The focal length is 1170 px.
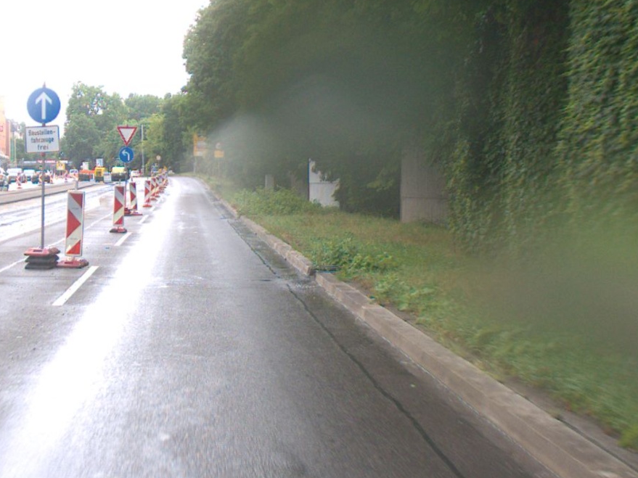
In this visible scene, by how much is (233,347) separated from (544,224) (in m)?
6.56

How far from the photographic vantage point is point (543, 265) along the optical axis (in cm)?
1629

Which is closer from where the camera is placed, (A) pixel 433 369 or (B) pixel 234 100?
(A) pixel 433 369

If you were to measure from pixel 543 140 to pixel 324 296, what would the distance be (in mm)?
3584

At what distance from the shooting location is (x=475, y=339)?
9.97 metres

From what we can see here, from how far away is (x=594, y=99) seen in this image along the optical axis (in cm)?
1196

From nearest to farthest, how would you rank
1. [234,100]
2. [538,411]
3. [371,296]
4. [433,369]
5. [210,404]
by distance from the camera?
[538,411] < [210,404] < [433,369] < [371,296] < [234,100]

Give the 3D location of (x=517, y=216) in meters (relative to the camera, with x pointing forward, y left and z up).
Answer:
(17.10, -2.83, 0.31)

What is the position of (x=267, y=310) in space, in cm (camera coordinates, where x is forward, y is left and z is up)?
(1397, 62, -81)

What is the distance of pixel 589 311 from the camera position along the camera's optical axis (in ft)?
38.4

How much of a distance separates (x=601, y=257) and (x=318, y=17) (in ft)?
56.9

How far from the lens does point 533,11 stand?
16490 mm

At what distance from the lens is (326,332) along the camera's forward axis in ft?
40.3

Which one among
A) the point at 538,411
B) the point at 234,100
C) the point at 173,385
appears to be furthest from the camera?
the point at 234,100

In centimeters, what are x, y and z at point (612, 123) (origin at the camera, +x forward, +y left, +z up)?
(1167, -285, 108)

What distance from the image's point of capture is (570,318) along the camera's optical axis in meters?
11.0

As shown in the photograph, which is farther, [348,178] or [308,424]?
[348,178]

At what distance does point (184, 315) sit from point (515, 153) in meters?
6.05

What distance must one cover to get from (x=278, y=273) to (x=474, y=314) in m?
9.00

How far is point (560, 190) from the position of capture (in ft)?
51.9

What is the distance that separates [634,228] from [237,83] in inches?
2137

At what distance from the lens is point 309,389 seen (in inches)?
352

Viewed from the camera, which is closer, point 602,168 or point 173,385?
point 173,385
